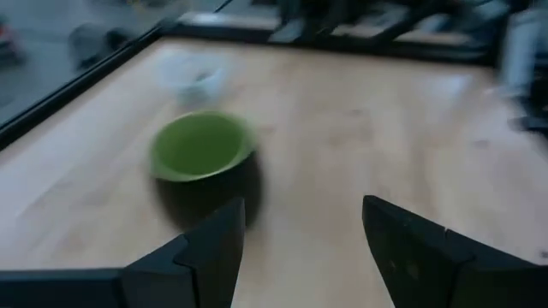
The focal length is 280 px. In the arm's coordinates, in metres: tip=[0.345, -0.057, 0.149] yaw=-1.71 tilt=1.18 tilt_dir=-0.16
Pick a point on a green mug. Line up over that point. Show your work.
Green mug: pixel (204, 162)
Going straight down, the gripper lands: below the picture
Gap right in the picture: about -0.076 m
Gap up in the picture: about 0.128 m
Picture right, in the arm's axes = (cos(yaw), sin(yaw)) = (cos(-1.71), sin(-1.71)) = (-0.139, -0.990)
Picture up, in the arm's axes = (-sin(yaw), cos(yaw)) = (0.990, -0.139)
Move = gap right * picture right + gap up * picture up = -0.076 * (-0.139, -0.990) + 0.128 * (0.990, -0.139) = (0.137, 0.057) m
New position = tip + move = (0.345, -0.057) + (0.137, 0.057) = (0.482, 0.000) m
Distance to move = sqrt(0.137^2 + 0.057^2) = 0.148 m
Lined up to begin with (within 0.02 m)? 0.148 >= 0.02, so no
